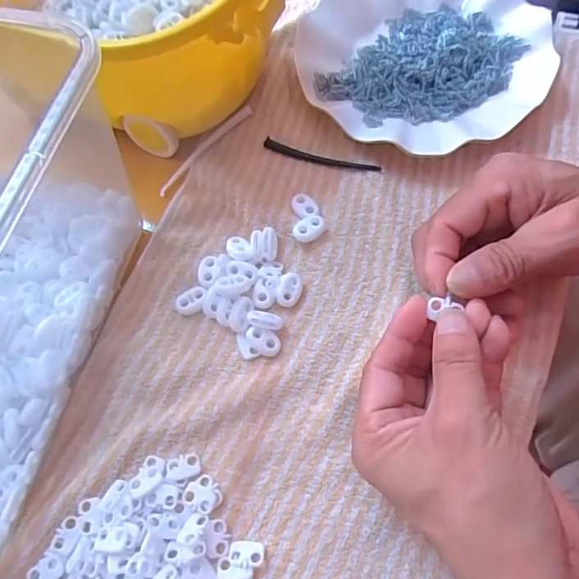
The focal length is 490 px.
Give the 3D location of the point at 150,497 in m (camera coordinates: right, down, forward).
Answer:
(-0.076, 0.114, 0.268)

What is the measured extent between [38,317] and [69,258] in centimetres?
4.3

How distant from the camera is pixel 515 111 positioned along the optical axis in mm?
333

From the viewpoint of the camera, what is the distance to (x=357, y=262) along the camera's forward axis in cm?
32.0

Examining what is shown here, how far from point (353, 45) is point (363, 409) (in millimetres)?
294

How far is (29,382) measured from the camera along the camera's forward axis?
273 mm

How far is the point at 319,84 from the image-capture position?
1.155 ft

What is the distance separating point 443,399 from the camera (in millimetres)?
214

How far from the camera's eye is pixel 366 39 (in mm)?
386

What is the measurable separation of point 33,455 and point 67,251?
0.410 ft

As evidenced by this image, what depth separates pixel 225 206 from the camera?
0.345 m

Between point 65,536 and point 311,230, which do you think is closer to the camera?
point 65,536

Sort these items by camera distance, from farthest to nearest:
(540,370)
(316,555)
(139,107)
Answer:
(139,107)
(540,370)
(316,555)

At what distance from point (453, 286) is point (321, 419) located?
0.344ft

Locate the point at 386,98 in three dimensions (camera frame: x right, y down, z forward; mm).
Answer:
(71, -140, 358)

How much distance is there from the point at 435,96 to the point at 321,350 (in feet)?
0.673

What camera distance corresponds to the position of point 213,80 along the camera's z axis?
0.313 metres

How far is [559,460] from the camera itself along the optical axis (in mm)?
389

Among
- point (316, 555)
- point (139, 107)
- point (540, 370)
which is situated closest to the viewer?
point (316, 555)

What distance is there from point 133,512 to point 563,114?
0.385 meters

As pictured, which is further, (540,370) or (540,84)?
(540,84)

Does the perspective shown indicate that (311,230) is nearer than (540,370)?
No

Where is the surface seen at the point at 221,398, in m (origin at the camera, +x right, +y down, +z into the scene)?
(-0.040, 0.064, 0.287)
